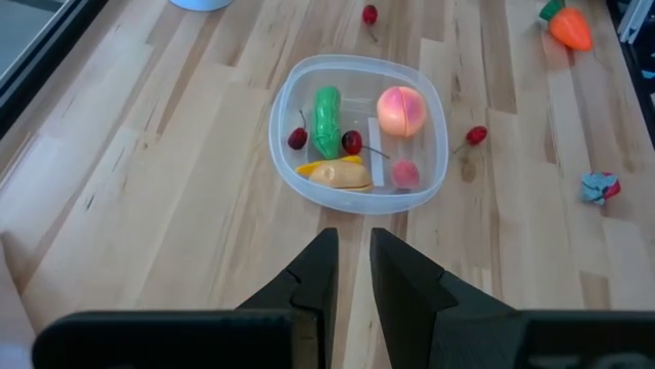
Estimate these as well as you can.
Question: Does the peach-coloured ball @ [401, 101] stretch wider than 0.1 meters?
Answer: No

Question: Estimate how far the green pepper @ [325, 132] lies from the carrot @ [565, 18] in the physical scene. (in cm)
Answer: ~42.6 centimeters

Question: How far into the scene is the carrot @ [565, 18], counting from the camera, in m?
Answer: ~0.479 meters

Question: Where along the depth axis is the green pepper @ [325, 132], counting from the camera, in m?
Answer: ~0.328 meters

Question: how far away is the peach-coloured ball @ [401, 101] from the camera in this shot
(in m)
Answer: ~0.338 meters

